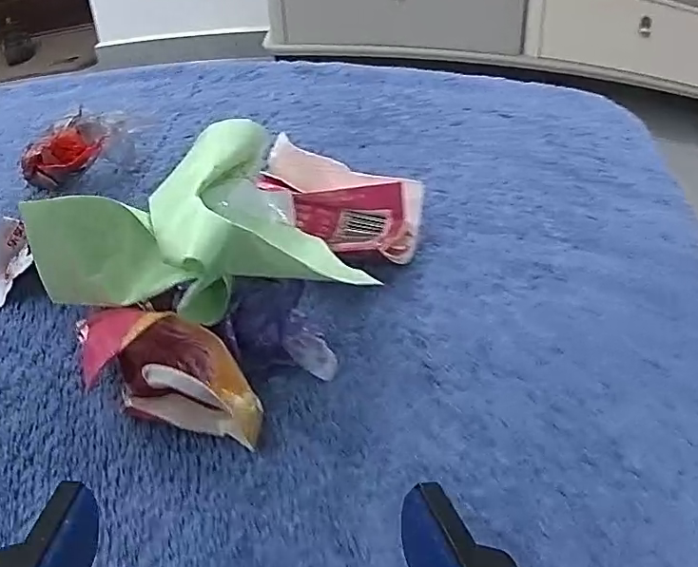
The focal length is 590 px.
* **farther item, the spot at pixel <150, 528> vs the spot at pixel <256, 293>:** the spot at pixel <256, 293>
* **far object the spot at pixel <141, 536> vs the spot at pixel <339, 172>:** the spot at pixel <339, 172>
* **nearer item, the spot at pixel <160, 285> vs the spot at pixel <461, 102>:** the spot at pixel <160, 285>
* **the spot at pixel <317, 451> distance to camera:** 0.168 meters
